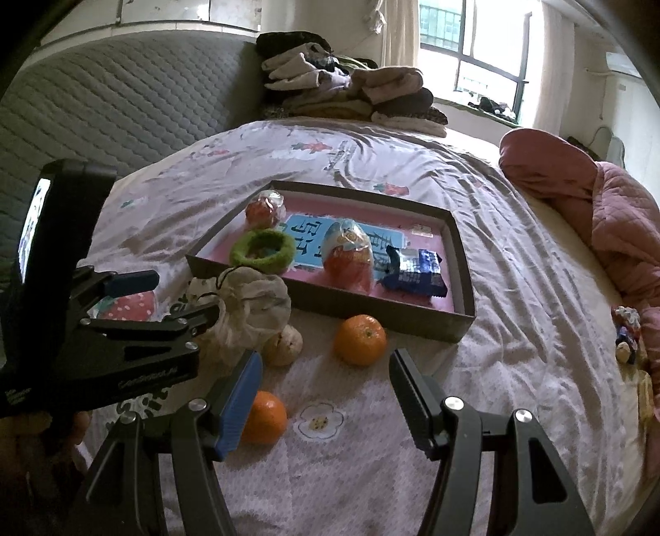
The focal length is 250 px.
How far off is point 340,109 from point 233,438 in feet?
4.541

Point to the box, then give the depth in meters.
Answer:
(454,326), 0.207 meters

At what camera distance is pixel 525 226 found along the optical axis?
39.8cm

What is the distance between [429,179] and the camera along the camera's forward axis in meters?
0.506

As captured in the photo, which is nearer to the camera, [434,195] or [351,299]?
[351,299]

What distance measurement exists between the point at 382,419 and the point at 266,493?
100mm

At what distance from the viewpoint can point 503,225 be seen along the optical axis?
396mm

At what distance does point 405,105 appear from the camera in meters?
0.944

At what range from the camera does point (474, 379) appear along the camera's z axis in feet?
0.611

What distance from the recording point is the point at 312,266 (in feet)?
0.923

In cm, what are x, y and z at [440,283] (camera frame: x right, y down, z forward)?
(11.4, -0.6, 23.8)

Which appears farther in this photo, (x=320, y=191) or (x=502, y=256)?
(x=320, y=191)

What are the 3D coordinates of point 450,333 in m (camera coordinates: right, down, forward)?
(0.115, 0.042, 0.214)

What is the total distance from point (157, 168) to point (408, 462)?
83.9 cm

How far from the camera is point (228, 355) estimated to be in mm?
176

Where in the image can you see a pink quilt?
(598, 215)

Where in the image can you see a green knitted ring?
(262, 250)

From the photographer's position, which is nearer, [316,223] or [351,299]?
[351,299]

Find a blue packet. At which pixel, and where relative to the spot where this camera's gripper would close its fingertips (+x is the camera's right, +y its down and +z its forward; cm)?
(417, 272), offset (8.7, -5.2, 11.0)

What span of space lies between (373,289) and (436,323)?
7.6cm

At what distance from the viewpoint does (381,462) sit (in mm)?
145
